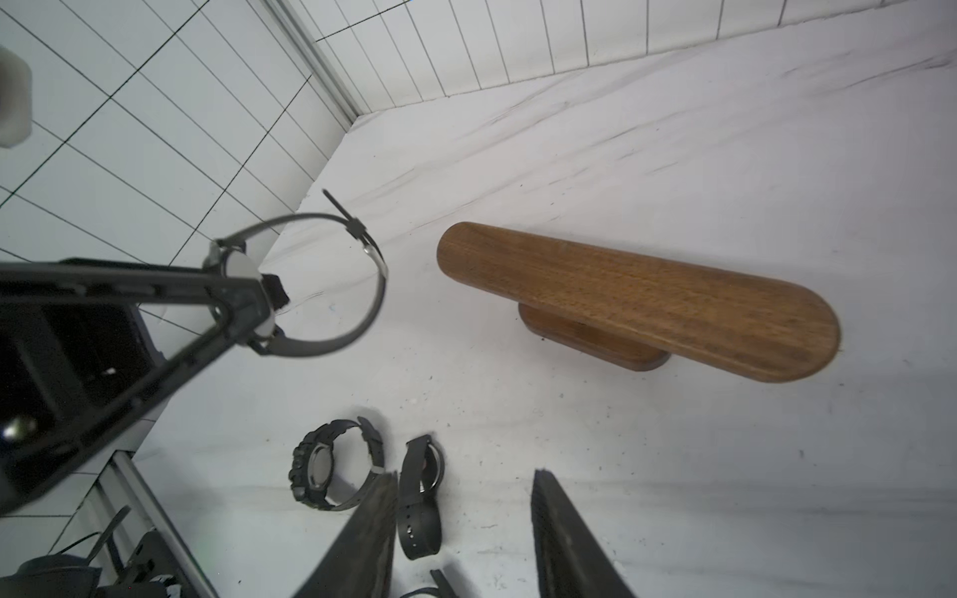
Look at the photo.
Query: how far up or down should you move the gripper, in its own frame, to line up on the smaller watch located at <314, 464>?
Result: Down: 7.2in
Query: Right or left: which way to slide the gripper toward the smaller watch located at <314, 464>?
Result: left
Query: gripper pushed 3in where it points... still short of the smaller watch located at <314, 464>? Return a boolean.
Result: True
